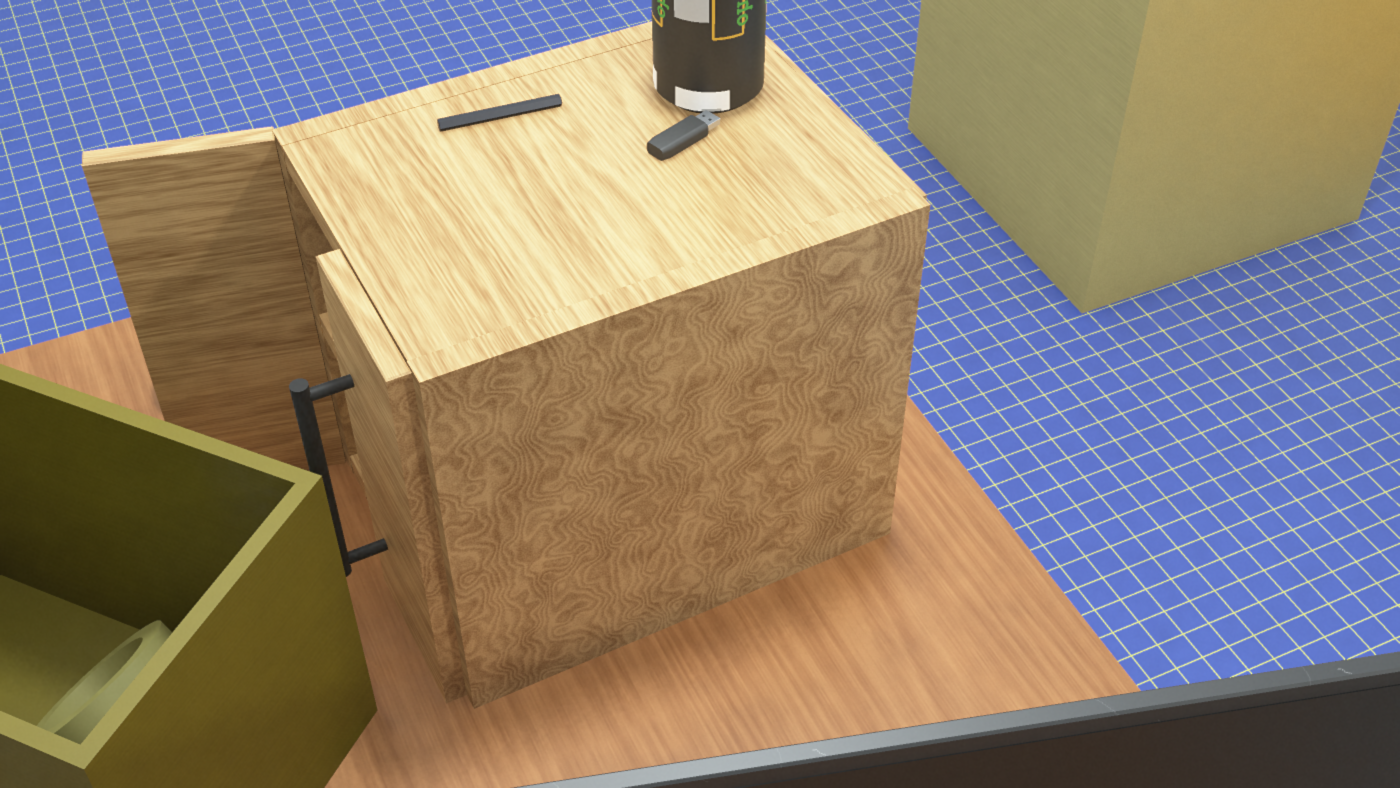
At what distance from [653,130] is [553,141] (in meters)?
0.061

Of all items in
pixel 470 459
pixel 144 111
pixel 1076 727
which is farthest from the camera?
pixel 144 111

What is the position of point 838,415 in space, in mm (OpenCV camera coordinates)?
(87, 13, 1041)

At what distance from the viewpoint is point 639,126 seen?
100.9 centimetres

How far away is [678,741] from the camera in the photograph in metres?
1.038

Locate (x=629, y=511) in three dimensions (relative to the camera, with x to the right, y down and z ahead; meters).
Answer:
(-0.042, 0.071, 1.002)

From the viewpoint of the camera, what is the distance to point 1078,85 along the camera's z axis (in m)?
2.426

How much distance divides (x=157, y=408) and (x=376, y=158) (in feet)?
1.208

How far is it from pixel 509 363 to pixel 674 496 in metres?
0.182

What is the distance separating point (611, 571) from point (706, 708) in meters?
0.110

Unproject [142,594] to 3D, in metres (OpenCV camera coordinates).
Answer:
(-0.355, 0.128, 1.060)

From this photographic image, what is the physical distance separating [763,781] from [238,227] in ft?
2.030

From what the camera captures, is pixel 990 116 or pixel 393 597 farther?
pixel 990 116

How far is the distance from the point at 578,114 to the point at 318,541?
303mm

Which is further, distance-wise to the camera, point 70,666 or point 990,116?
point 990,116

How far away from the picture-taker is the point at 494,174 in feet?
3.200

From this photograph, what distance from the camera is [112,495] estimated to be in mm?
990

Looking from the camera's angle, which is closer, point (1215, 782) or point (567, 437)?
point (1215, 782)

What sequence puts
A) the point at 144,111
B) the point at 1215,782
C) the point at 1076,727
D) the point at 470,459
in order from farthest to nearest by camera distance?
1. the point at 144,111
2. the point at 470,459
3. the point at 1215,782
4. the point at 1076,727

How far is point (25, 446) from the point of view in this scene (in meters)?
0.994

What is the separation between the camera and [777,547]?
1.103m

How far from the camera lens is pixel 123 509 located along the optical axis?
0.996 metres

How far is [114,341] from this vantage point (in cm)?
129.8
